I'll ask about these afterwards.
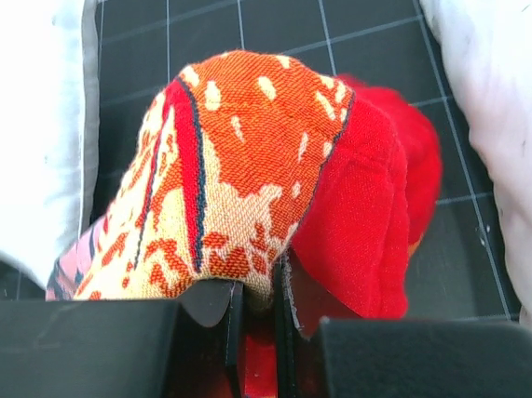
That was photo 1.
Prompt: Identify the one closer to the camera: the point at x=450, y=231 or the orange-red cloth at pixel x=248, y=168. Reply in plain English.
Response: Pretty sure it's the orange-red cloth at pixel x=248, y=168.

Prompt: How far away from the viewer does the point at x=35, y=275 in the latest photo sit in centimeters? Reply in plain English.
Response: Maybe 37.7 cm.

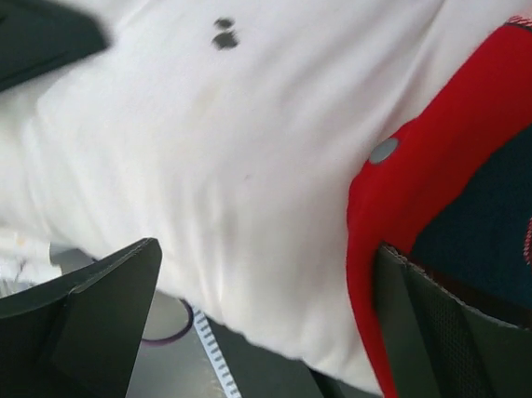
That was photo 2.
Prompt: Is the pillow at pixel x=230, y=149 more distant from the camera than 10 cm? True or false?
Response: true

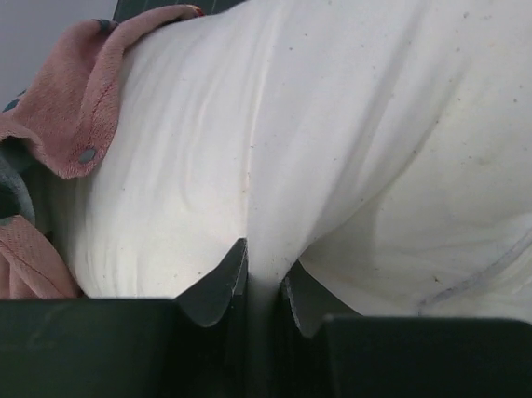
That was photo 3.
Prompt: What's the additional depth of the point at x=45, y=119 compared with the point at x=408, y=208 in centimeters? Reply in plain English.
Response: My estimate is 7.7 cm.

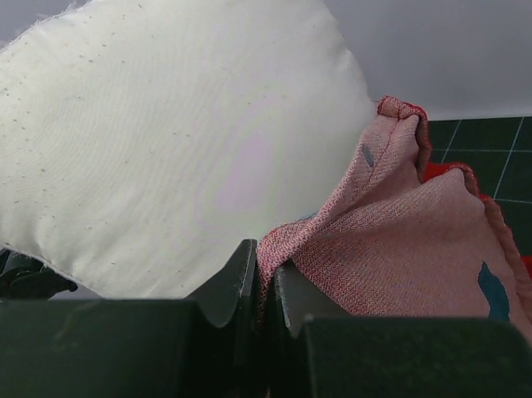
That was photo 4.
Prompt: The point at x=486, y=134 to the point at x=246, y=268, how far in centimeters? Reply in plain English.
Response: approx 73.1 cm

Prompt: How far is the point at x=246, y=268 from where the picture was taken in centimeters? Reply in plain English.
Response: About 10.6 cm.

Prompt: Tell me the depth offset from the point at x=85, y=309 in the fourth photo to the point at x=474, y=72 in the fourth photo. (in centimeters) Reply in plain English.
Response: by 62.7 cm

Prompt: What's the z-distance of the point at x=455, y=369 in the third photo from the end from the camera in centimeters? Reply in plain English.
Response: Looks like 8.0 cm.

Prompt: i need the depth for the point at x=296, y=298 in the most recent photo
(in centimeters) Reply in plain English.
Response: The depth is 8.4 cm.

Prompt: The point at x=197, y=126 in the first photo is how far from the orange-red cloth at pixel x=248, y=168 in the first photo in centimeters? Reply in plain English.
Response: Somewhere around 2.0 cm.

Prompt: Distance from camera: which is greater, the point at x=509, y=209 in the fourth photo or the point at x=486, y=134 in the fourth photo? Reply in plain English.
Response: The point at x=486, y=134 in the fourth photo, I'd say.

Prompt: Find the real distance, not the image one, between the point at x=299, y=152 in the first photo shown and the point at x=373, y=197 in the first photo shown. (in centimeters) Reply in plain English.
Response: It comes to 5.1 cm.

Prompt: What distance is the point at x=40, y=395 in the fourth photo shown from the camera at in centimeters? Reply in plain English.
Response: It's about 2.9 cm away.

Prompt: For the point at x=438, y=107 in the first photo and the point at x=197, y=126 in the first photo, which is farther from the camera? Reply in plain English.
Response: The more distant is the point at x=438, y=107 in the first photo.

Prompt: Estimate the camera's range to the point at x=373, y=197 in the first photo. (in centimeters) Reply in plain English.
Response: Around 14.4 cm.

